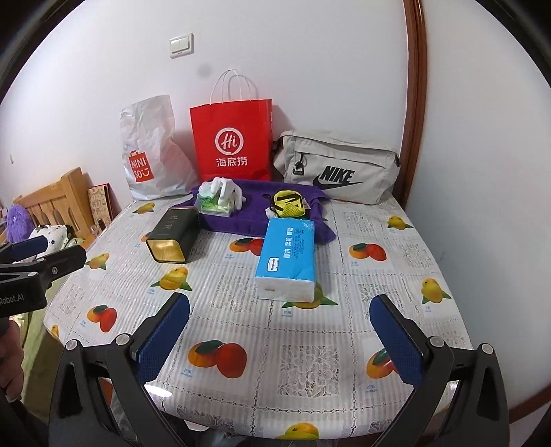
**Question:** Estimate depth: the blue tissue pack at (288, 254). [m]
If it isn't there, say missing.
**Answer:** 0.33

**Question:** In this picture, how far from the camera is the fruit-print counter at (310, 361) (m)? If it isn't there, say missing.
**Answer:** 0.24

